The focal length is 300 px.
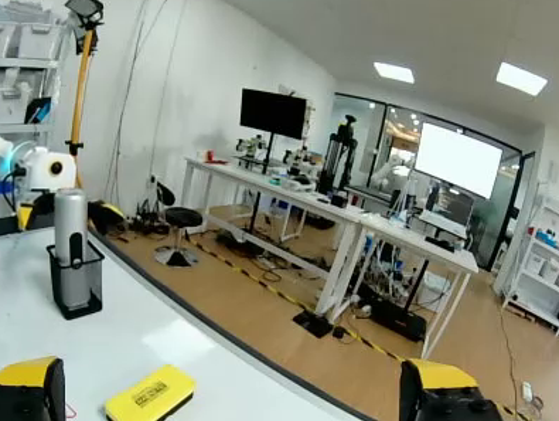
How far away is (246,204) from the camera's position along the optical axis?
13.650 ft

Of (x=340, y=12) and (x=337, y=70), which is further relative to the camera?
(x=337, y=70)

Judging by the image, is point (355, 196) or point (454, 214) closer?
point (454, 214)

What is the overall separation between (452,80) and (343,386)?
164.08 inches

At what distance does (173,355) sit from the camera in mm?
362

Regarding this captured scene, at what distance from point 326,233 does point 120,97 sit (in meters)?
2.98

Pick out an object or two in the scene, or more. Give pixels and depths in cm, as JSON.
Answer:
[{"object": "eraser", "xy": [150, 400], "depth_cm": 24.9}]

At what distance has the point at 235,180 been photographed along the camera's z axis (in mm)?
2164

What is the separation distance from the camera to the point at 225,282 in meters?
2.13

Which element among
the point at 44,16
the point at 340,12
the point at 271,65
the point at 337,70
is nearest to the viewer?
the point at 44,16

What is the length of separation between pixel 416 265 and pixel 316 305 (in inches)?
54.13

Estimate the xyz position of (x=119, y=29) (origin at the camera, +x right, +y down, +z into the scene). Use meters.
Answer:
(-1.310, -1.644, 1.993)

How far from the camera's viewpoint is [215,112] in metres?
3.34

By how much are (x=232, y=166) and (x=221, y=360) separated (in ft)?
7.51

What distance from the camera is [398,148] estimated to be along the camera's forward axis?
5533mm

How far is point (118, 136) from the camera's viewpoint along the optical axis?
2.38 m

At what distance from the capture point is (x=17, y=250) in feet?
1.49

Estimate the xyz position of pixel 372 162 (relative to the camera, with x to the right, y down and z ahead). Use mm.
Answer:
(1899, -979, 5787)
